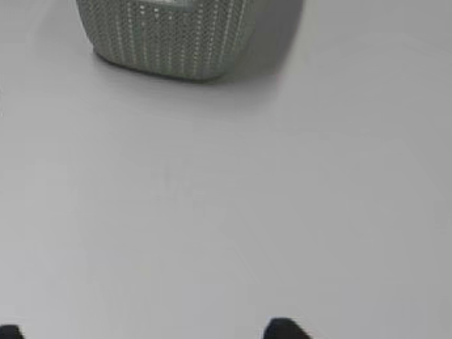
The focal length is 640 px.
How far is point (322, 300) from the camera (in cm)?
38.8
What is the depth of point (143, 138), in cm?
47.3
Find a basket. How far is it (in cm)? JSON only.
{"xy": [172, 13], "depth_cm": 45.9}
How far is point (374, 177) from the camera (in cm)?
45.1
